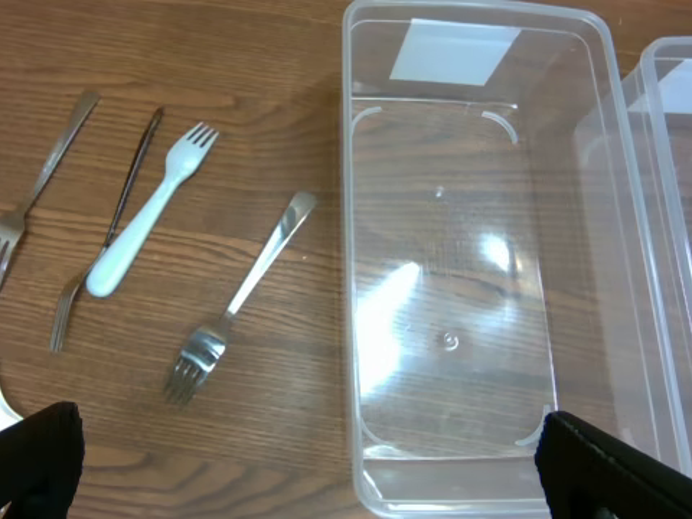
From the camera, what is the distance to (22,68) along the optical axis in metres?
0.365

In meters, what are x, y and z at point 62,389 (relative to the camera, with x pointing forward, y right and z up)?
(0.310, -0.197, -0.091)

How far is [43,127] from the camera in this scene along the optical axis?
0.355 metres

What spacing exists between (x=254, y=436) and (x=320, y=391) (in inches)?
2.19

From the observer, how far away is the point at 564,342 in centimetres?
37.6

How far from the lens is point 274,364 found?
1.108 feet

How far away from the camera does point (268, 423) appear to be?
0.327m

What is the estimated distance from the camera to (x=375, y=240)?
14.70 inches

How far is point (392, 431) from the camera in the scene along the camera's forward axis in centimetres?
33.9

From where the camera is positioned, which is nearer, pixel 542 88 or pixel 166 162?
pixel 166 162

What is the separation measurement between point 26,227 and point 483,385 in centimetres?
36.3

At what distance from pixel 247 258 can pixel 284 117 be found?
126 millimetres

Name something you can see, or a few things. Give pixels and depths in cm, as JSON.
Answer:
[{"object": "white plastic fork", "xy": [146, 209], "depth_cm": 34.8}]

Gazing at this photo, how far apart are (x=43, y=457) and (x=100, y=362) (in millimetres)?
272

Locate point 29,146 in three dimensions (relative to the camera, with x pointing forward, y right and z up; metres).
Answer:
(0.349, -0.249, 0.089)

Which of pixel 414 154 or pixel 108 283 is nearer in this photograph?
pixel 108 283

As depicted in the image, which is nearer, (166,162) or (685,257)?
(685,257)

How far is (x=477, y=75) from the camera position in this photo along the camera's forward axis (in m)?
0.384
